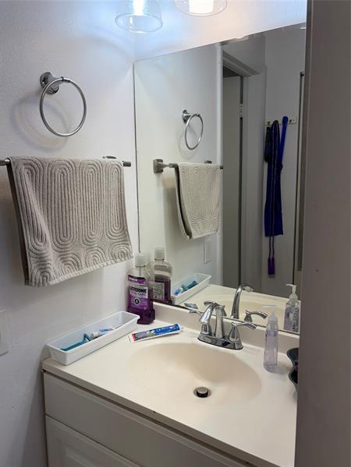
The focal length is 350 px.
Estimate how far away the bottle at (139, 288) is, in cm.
132.6
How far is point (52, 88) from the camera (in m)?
0.963
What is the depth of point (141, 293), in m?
1.292
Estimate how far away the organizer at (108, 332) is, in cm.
117.1
